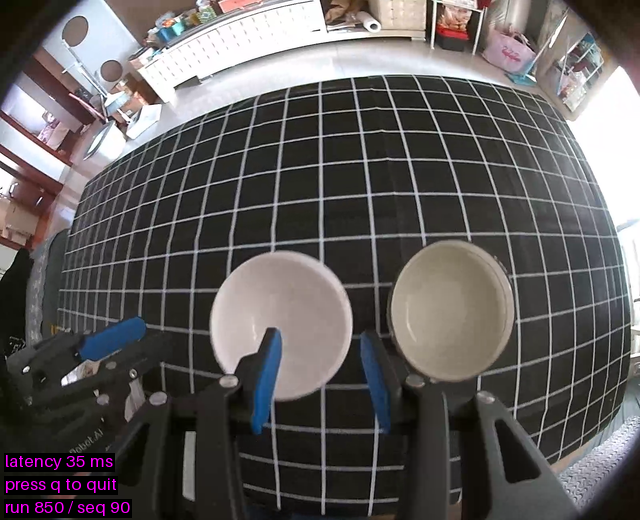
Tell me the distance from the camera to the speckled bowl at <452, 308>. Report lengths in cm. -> The camera depth at the speckled bowl at <452, 308> is 16.6 centimetres.
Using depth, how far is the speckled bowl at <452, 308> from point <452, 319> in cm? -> The distance separating the speckled bowl at <452, 308> and point <452, 319> is roughly 0.8 centimetres.
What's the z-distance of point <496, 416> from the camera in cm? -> Relative to the camera, point <496, 416> sits at a depth of 5.2 centimetres.
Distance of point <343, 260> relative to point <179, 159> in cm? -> Straight-line distance, point <179, 159> to point <343, 260>: 31.6 centimetres.
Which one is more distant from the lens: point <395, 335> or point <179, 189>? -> Of the pair point <395, 335> and point <179, 189>, the one farther out is point <179, 189>.
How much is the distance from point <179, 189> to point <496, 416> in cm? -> The 3D distance between point <179, 189> and point <496, 416> comes to 39.9 centimetres.
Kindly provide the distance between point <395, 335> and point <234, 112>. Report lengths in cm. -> The vector from point <395, 335> to point <234, 112> has a length of 39.2 centimetres.
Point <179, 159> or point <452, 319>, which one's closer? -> Looking at point <452, 319> and point <179, 159>, the camera sits closer to point <452, 319>.
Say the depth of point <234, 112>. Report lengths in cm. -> Looking through the camera, point <234, 112> is about 31.9 centimetres away.
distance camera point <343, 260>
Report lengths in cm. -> The camera sees point <343, 260> at a depth of 23.6 centimetres.
